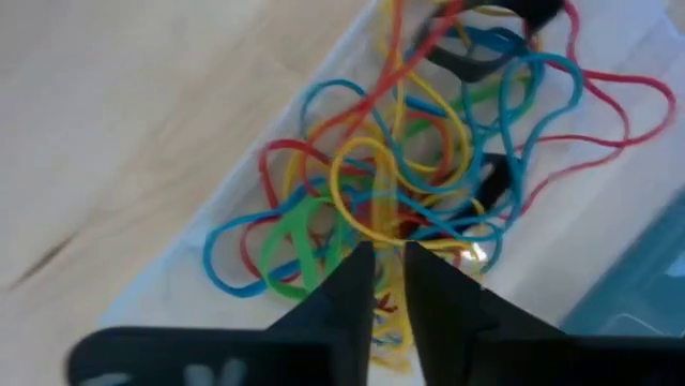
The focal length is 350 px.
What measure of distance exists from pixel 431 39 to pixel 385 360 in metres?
0.149

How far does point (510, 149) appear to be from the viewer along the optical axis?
0.145 m

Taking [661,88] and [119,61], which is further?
[661,88]

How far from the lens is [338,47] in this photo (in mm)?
147

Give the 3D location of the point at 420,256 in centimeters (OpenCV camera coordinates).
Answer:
(2.0, 1.6, 9.2)

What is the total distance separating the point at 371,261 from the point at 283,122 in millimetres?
82

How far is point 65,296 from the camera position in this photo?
14.1 centimetres

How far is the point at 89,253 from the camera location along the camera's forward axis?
140 mm

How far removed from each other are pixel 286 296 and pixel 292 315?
8.3 centimetres

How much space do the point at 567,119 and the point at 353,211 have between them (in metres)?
0.128

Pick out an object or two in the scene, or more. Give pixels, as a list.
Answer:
- yellow band strand (391,232)

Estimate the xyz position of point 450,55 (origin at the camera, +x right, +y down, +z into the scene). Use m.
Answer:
(0.040, -0.055, 0.133)

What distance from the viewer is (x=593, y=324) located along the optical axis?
19.7cm

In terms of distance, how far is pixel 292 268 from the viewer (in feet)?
0.480

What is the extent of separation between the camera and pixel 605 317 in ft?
0.642

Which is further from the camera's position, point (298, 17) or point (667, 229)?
point (667, 229)

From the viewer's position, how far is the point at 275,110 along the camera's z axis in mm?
146

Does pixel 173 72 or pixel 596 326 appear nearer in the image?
pixel 173 72
